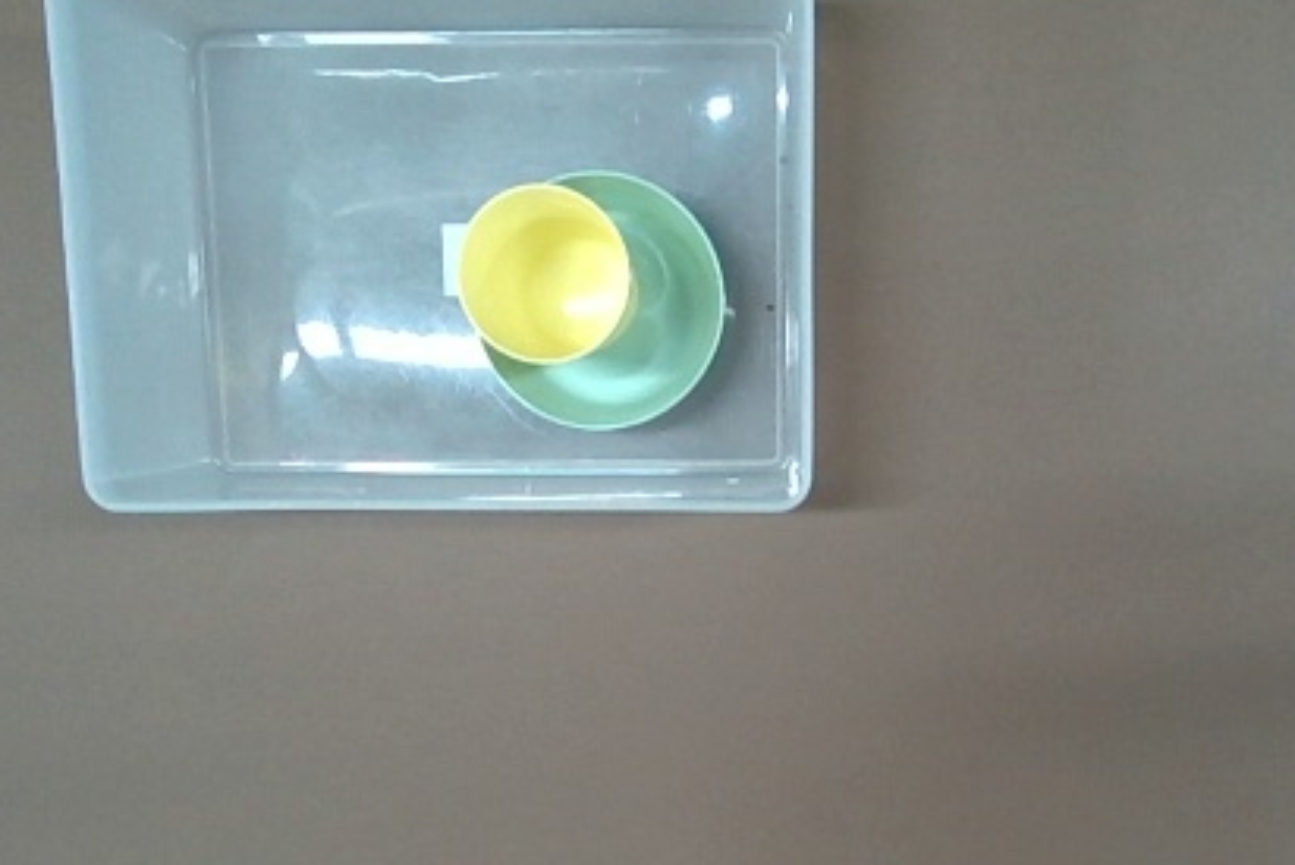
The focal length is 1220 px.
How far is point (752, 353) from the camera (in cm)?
61.8
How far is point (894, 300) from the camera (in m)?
0.613
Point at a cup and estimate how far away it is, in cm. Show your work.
Position in the image: (548, 272)
Endpoints: (546, 184), (546, 363)
Size in the image = 363 - 184 = 179 px
True size ≈ 7.7 cm
Distance = focal length · true size / size in the image = 1220 · 7.7 / 179 = 52.5 cm
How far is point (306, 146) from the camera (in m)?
0.604
